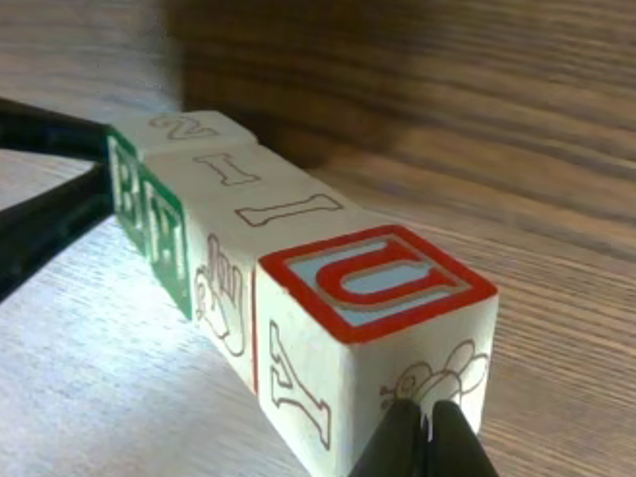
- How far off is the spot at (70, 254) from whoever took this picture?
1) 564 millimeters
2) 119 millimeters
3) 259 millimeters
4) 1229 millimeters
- 3
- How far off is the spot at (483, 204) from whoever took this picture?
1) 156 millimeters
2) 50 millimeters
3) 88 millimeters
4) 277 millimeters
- 1
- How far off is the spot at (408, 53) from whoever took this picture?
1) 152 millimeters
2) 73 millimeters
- 1
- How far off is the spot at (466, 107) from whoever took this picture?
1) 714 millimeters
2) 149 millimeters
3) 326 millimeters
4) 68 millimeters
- 2
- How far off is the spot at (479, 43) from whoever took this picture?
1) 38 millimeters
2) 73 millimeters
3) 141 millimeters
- 3
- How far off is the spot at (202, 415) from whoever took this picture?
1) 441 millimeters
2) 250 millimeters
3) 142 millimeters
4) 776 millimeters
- 2
